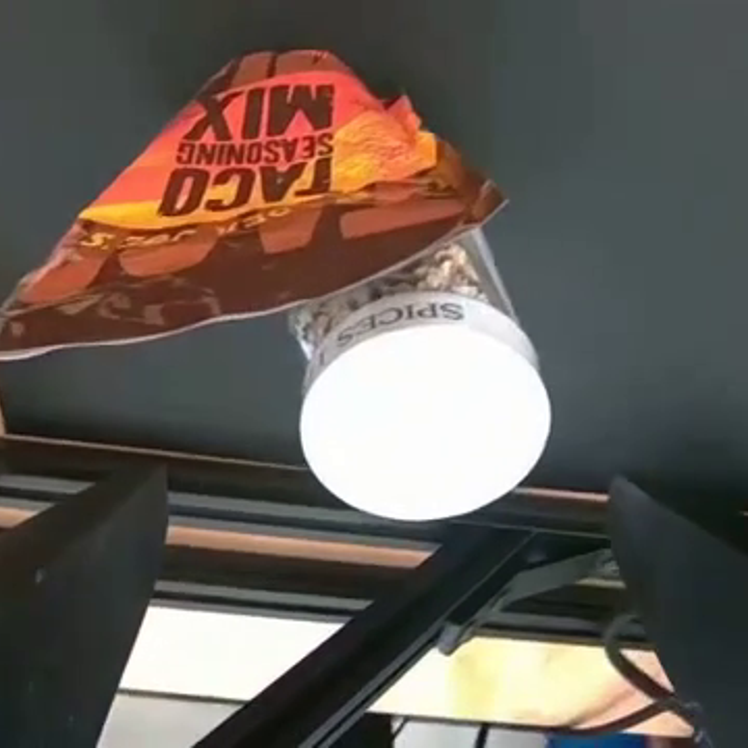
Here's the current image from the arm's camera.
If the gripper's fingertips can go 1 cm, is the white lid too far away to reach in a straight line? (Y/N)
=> Y
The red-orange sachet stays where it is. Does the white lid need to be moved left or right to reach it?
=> left
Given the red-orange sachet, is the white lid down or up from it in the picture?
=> down
